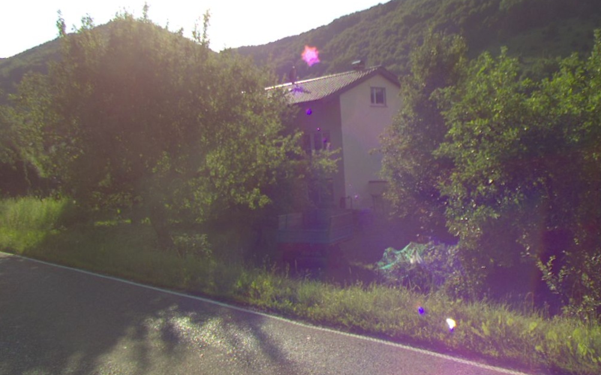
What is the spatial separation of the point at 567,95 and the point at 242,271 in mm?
11776

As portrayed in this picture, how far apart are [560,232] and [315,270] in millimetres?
12062

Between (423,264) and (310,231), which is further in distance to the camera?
(310,231)

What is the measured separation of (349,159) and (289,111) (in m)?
4.45

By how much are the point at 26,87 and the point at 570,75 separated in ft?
41.3

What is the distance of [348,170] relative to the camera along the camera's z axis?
33.5 m

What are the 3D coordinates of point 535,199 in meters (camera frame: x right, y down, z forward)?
(2.99, 0.15, 7.44)

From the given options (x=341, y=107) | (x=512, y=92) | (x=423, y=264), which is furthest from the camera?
(x=341, y=107)

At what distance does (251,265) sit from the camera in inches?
739

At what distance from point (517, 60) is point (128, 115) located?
8.57 m

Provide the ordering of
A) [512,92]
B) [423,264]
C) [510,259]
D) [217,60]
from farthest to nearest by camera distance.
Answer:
[217,60]
[423,264]
[510,259]
[512,92]

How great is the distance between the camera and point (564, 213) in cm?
762

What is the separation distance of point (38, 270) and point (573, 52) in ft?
29.7

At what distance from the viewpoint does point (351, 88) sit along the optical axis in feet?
109

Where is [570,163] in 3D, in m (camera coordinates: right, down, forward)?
(3.24, -0.27, 6.99)

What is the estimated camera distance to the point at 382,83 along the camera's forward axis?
35673 millimetres

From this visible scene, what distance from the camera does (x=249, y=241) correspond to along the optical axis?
24.4 metres

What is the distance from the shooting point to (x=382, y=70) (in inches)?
1380

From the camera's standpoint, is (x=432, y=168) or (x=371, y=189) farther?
(x=371, y=189)

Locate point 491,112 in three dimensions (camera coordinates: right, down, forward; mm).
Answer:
(2770, -1059, 8469)

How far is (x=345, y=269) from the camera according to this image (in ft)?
61.3

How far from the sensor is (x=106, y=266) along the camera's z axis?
951 cm

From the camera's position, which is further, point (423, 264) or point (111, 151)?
point (423, 264)
